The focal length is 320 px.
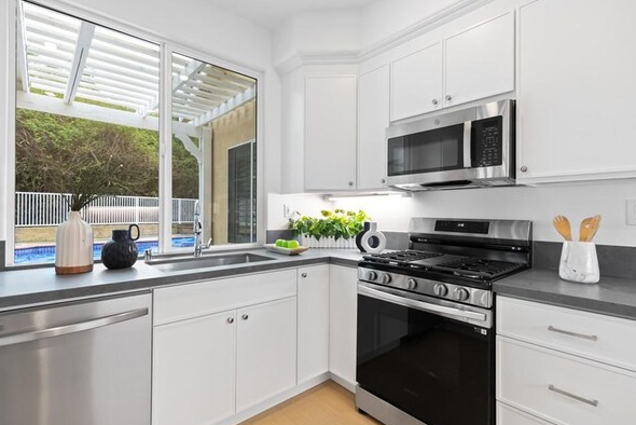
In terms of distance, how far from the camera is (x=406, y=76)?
86.2 inches

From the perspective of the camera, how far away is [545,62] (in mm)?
1580

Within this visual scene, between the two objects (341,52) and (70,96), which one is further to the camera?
(341,52)

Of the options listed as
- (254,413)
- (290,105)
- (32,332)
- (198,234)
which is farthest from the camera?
(290,105)

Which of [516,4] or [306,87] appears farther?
[306,87]

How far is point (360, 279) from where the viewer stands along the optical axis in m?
2.03

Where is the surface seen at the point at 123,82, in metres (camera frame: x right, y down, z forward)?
(-1.34, -0.89, 2.23)

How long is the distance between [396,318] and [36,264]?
2017 millimetres

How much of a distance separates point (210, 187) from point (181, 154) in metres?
0.32

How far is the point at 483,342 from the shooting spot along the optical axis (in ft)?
4.72

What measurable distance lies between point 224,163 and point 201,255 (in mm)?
789

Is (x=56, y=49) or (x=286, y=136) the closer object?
(x=56, y=49)

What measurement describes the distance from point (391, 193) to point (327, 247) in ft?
2.34

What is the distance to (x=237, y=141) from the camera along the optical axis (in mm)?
2768

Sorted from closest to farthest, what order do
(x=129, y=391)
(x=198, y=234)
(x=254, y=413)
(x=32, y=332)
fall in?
(x=32, y=332) < (x=129, y=391) < (x=254, y=413) < (x=198, y=234)

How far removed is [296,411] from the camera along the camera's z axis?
2.04 m

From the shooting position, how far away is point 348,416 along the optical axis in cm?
198

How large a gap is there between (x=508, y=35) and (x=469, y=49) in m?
0.20

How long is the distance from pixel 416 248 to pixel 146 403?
74.7 inches

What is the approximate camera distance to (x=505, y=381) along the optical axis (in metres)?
1.40

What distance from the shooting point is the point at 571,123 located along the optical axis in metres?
1.51

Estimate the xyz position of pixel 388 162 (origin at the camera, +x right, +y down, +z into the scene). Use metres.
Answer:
(0.50, -0.35, 2.24)

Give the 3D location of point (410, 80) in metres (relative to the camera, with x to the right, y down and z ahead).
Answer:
(0.62, -0.89, 2.17)
